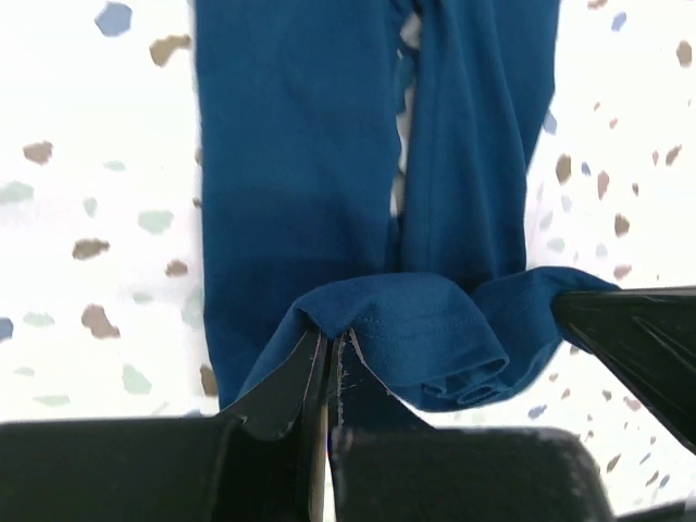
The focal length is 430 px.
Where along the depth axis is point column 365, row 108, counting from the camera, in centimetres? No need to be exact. Approximately 22 cm.
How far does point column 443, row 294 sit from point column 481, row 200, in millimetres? Estimated: 90 mm.
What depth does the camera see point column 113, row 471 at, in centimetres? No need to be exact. Looks like 3 cm.
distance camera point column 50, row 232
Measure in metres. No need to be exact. That's 0.18 m.
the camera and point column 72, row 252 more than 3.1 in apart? yes
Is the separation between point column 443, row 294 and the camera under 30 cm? yes
